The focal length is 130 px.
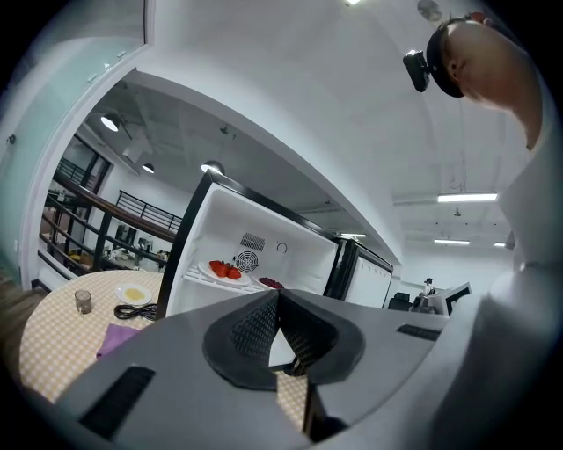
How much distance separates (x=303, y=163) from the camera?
1.350m

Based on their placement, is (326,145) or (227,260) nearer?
(227,260)

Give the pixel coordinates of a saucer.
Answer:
[135, 294]

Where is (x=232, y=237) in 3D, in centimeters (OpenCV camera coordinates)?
(-15.8, 4.4, 41.7)

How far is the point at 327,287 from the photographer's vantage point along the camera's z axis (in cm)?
34.8

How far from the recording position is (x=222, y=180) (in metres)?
0.226

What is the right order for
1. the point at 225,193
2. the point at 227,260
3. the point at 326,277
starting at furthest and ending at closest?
the point at 227,260 > the point at 326,277 > the point at 225,193

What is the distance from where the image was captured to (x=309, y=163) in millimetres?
1320

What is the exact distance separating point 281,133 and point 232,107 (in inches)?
19.98

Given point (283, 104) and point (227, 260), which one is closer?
point (227, 260)

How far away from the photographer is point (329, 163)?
58.57 inches

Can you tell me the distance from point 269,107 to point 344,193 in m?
1.345

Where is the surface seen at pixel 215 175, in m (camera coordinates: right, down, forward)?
(-0.122, -0.091, 0.222)

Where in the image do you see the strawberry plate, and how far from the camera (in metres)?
[226,270], 0.304 metres

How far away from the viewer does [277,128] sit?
3.644 ft

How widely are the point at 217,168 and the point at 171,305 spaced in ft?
8.383

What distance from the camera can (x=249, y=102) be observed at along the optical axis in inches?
37.65

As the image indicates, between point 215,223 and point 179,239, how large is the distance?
19.0cm

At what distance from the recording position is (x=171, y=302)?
0.176m
